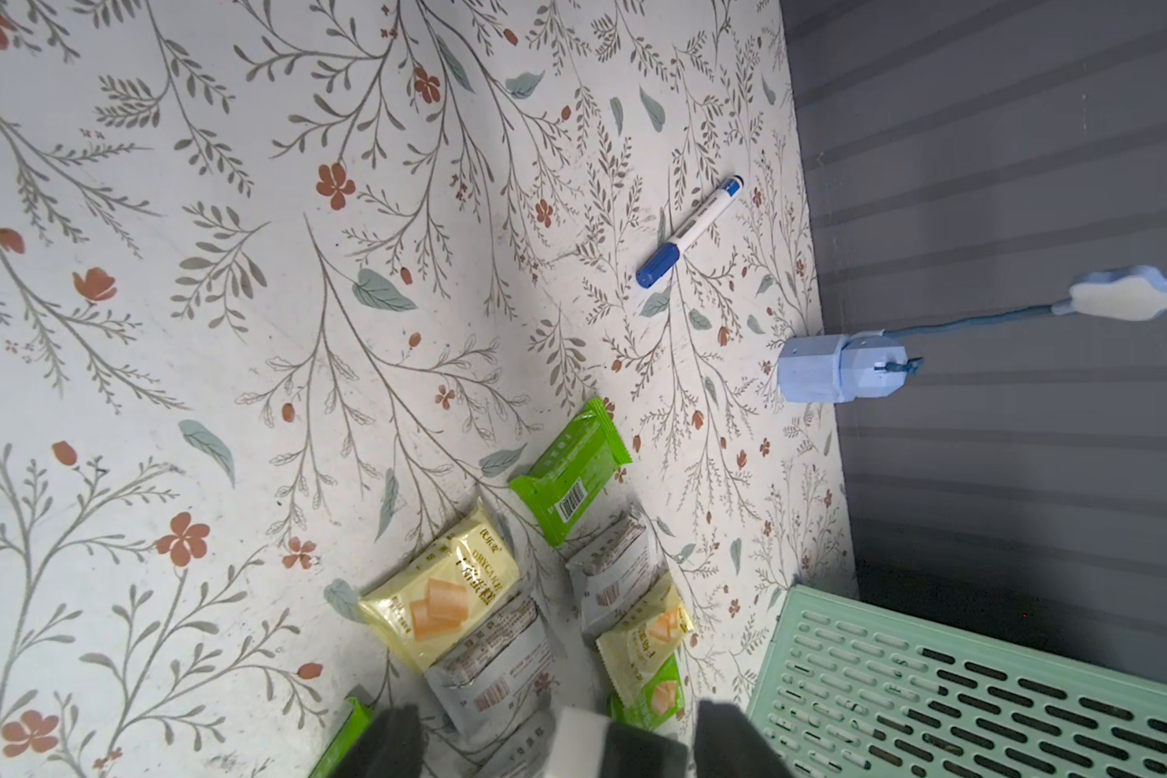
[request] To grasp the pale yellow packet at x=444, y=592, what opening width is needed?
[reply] 4.7 cm.
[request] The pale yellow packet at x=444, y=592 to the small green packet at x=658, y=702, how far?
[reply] 21.4 cm.
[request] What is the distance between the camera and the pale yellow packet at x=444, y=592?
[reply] 27.9 cm.
